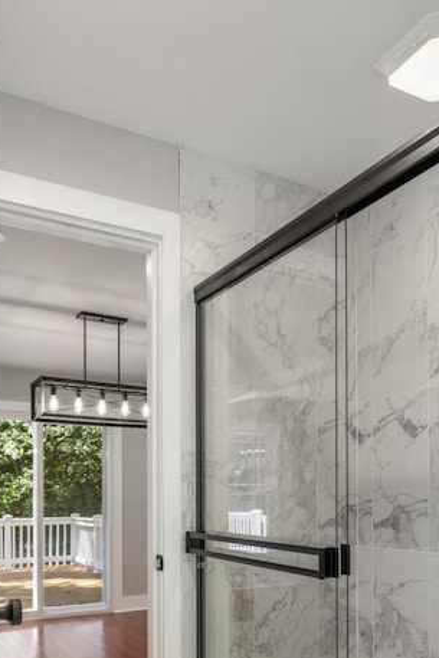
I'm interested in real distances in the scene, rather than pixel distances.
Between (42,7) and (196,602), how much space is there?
6.20ft

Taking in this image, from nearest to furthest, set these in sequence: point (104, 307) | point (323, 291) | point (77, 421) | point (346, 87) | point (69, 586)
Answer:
1. point (323, 291)
2. point (346, 87)
3. point (104, 307)
4. point (77, 421)
5. point (69, 586)

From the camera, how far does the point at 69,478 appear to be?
24.2 feet

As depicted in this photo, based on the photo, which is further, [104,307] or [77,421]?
[77,421]

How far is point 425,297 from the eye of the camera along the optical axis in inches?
96.7

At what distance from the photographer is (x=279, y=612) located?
1.86 meters

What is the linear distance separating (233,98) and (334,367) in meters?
1.02

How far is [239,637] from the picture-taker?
2.02 meters

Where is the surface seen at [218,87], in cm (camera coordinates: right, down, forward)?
(0, -75, 226)

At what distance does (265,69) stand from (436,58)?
53 cm

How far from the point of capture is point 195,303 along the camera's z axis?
2.46m

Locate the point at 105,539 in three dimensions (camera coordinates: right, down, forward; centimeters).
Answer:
(-121, 224, 658)

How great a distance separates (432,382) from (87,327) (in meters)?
3.27

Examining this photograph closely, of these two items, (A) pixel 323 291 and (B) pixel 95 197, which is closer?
(A) pixel 323 291

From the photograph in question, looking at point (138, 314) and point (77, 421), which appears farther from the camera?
point (77, 421)

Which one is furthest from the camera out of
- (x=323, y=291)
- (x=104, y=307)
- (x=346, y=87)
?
(x=104, y=307)

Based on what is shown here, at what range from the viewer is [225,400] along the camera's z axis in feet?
7.46

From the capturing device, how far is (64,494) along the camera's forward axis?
24.0 feet

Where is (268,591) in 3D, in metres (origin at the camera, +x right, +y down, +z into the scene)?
(0.15, 0.83, 1.91)

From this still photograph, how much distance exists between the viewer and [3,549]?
708 centimetres

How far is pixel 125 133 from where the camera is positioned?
8.15 feet

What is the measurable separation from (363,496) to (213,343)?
927mm

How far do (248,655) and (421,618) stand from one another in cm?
69
